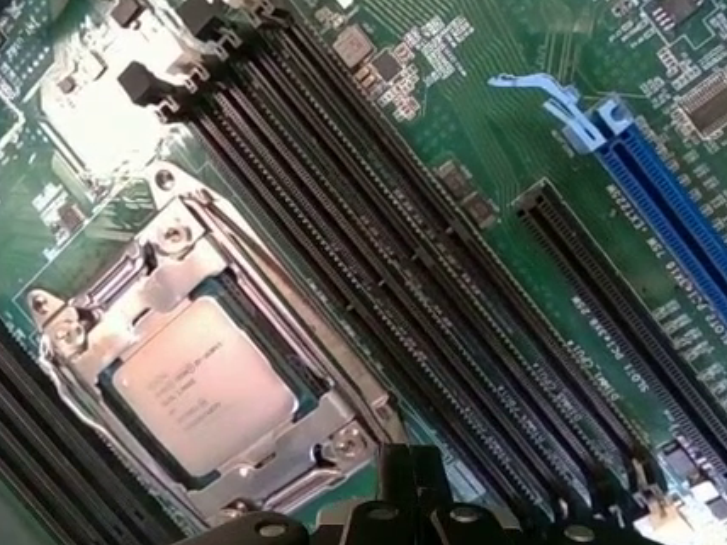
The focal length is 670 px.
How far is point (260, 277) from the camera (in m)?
0.168
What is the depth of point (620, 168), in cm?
13.4
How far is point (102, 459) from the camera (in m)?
0.199
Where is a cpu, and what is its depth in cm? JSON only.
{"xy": [201, 387], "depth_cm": 17.6}
